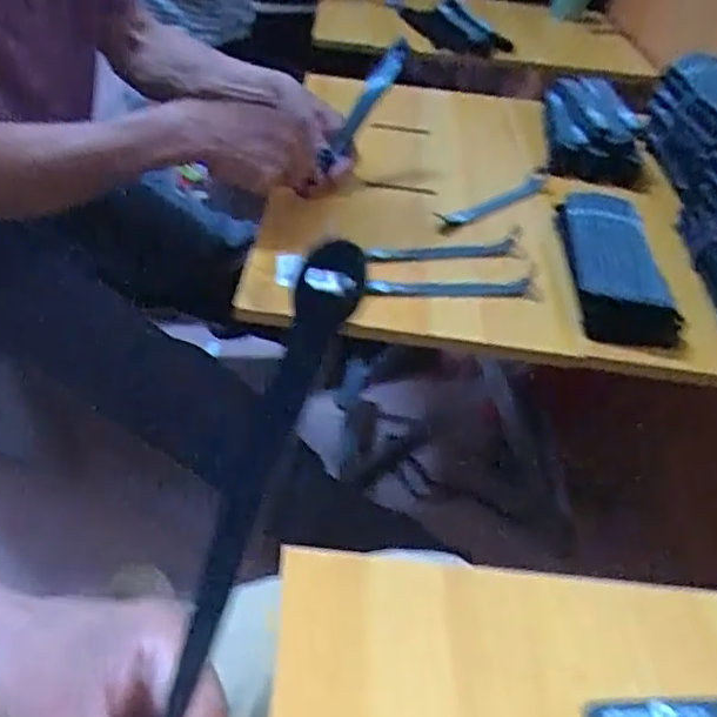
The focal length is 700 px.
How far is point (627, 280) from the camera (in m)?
0.67
